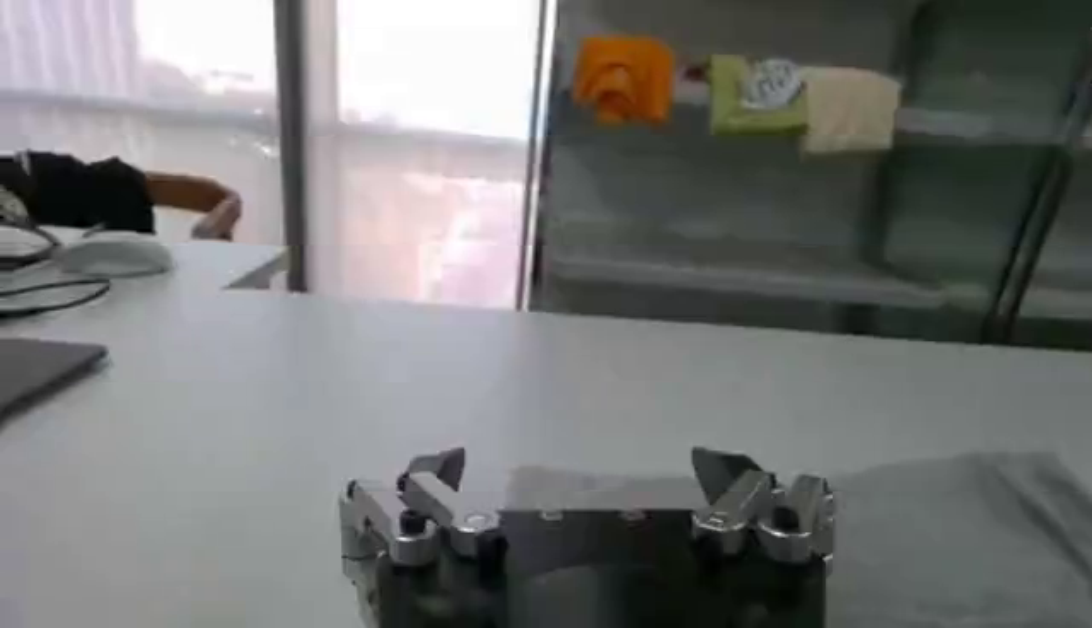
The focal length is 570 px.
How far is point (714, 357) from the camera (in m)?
0.547
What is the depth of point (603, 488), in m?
0.324
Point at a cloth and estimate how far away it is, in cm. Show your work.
Pixel: (623, 81)
Edges: (575, 80), (673, 80)
Size in pixels = 673 − 575 = 98 px
Real size ≈ 18.4 cm
Depth = focal length × real size ÷ size in pixels = 570 × 18.4 ÷ 98 = 107.0 cm
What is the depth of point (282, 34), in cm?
152.9
